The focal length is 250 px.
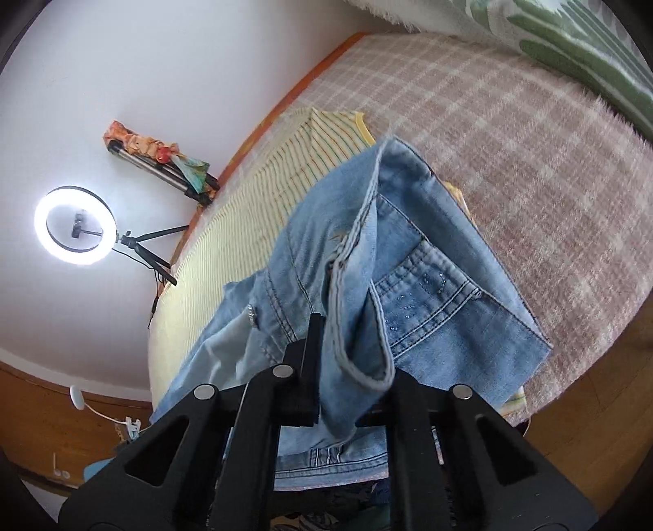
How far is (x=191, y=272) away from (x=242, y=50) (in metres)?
0.509

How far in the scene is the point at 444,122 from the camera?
199 mm

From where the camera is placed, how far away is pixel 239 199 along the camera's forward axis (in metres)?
0.426

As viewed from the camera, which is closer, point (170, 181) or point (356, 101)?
point (356, 101)

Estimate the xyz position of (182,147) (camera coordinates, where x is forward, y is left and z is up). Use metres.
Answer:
(0.495, 0.346, 0.271)

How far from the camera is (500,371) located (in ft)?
0.364

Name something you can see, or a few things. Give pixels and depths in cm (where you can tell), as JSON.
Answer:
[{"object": "white wall", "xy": [122, 61]}, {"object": "small tripod", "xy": [75, 222]}, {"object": "pinkish checked blanket", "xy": [530, 163], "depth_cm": 13.6}]

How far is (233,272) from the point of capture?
13.85 inches

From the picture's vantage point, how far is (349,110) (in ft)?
0.994

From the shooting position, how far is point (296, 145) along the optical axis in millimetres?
353

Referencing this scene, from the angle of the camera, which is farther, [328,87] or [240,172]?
[240,172]

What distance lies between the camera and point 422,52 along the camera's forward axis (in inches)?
9.79

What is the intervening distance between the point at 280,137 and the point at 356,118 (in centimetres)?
17.4

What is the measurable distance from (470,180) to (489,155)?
0.097 feet

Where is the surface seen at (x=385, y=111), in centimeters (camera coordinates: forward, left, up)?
(25.6, -6.7, 17.4)

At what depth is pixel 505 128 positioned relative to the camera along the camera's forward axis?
15.5cm

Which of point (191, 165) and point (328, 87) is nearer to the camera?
point (328, 87)

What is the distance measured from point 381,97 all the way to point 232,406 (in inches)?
13.27
